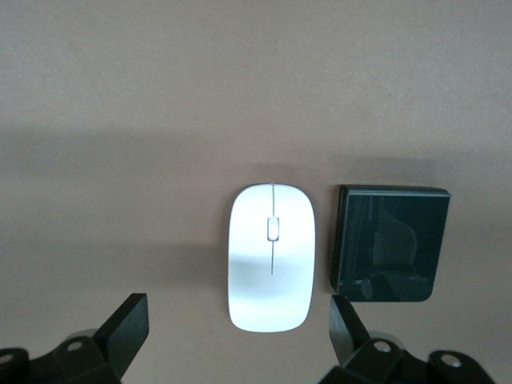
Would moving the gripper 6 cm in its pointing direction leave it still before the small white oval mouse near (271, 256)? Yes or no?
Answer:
No
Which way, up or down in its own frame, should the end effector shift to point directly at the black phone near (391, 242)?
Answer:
To aim directly at the black phone near (391, 242), the end effector must shift, in its own frame, up.
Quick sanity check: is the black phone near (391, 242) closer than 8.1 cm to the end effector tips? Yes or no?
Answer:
No
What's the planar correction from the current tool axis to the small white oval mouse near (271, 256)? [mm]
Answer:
The in-plane displacement from the gripper axis to the small white oval mouse near (271, 256) amounts to 19 mm right and 21 mm up.
